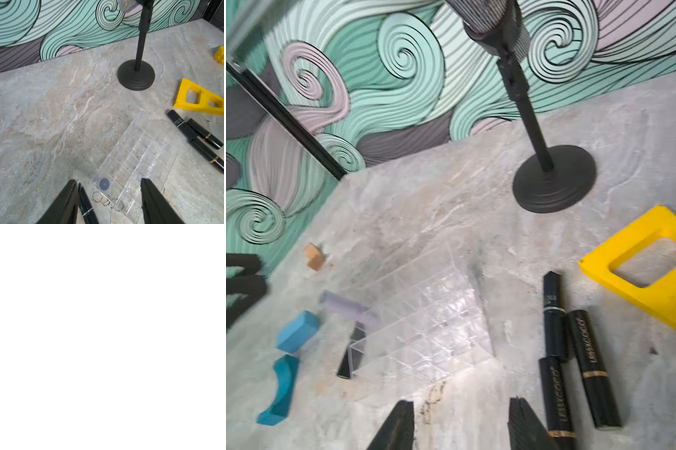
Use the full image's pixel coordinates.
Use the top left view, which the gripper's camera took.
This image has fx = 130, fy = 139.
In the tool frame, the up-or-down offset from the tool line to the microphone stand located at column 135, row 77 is 13 millimeters up.
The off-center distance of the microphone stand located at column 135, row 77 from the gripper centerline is 77 millimeters right.
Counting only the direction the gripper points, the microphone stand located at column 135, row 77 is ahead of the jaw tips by 301 millimeters.
